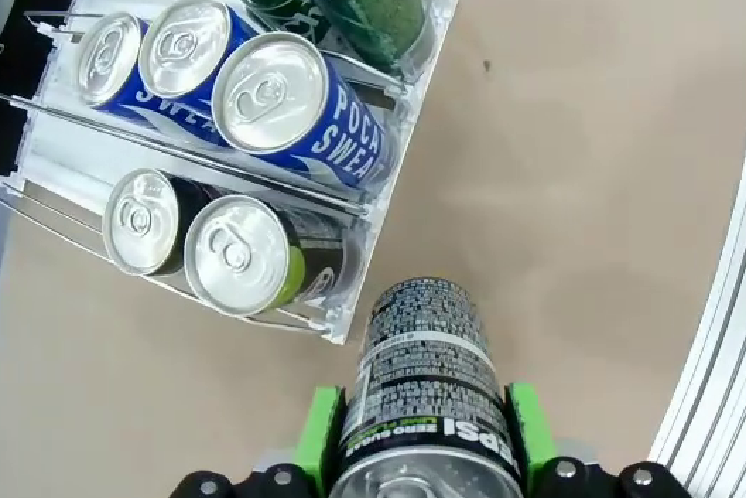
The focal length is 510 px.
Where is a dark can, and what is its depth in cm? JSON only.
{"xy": [427, 494], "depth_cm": 10.8}
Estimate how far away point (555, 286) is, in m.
0.314
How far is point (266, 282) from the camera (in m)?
0.210
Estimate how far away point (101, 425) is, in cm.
36.1
